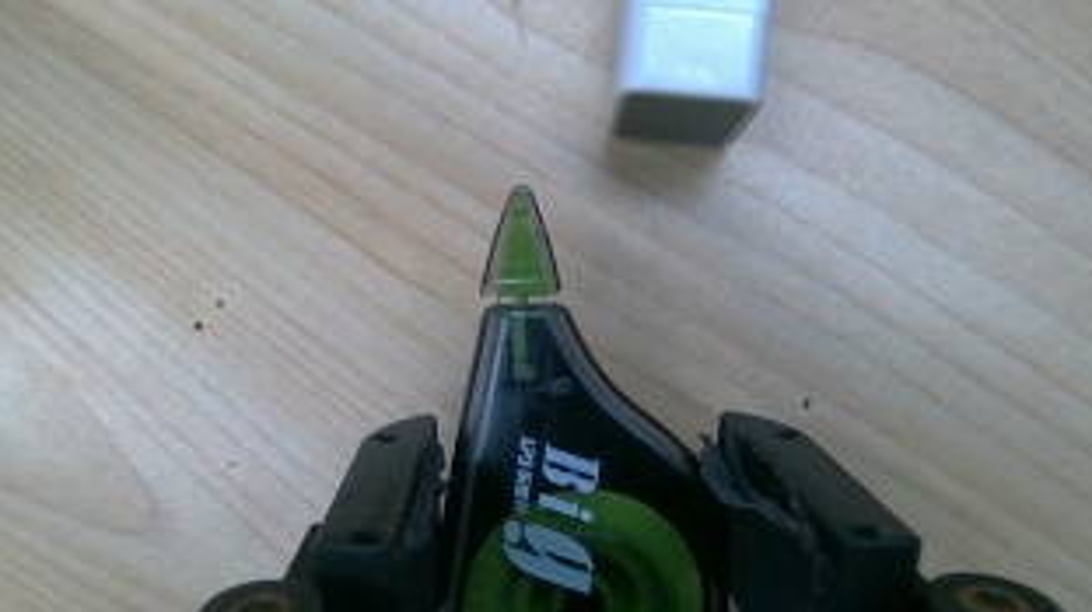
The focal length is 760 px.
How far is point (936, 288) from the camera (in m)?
0.122
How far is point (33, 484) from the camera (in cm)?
12.4
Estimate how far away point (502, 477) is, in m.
0.086
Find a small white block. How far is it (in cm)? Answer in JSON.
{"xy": [691, 61], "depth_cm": 10.2}
